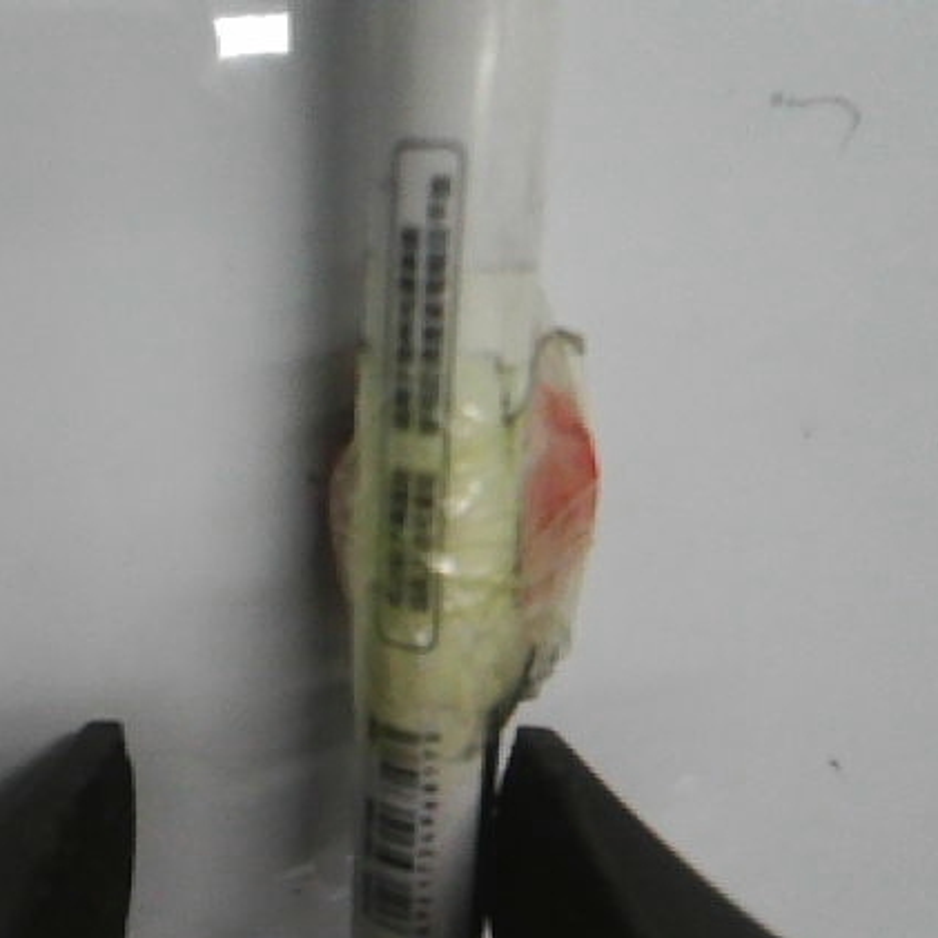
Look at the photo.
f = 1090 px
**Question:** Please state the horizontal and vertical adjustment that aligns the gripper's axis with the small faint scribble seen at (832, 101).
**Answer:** The alignment correction needed for the small faint scribble seen at (832, 101) in the gripper's own frame is 5.4 centimeters right and 6.9 centimeters up.

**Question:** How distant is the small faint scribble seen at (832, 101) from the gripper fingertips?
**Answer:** The distance from the fingertips to the small faint scribble seen at (832, 101) is 9.1 centimeters.

